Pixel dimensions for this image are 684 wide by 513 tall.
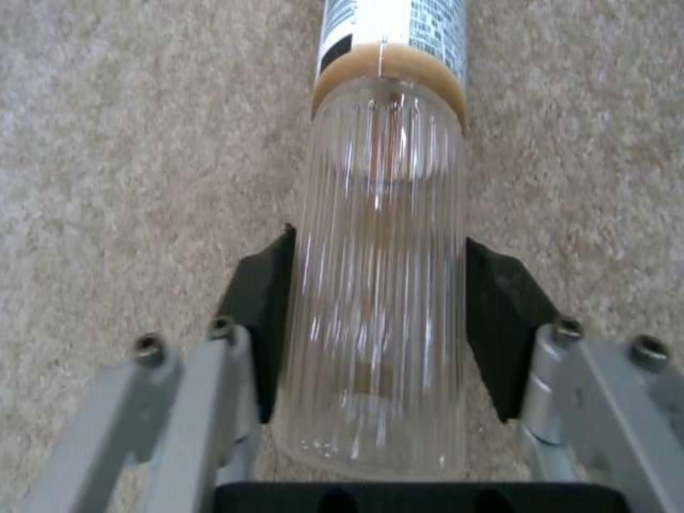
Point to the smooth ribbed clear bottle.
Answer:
(381, 285)

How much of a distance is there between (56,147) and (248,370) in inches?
5.28

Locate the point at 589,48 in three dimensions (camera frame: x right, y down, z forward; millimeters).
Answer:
(110, -69, 155)

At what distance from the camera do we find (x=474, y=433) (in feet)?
0.423

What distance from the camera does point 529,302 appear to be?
0.288ft

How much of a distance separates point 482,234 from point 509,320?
0.054 m

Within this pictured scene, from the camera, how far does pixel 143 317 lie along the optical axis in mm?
132

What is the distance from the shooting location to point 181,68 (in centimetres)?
15.7

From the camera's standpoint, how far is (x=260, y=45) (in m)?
0.159

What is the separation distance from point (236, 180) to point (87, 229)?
0.062m

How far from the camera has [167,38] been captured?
16.1 centimetres

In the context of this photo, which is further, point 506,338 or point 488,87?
point 488,87

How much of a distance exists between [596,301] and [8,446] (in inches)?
8.55

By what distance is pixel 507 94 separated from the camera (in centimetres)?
15.1

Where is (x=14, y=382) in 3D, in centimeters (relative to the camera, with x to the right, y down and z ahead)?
(-12.1, 3.5, 12.7)

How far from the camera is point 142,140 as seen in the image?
149 millimetres

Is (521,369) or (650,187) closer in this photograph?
(521,369)
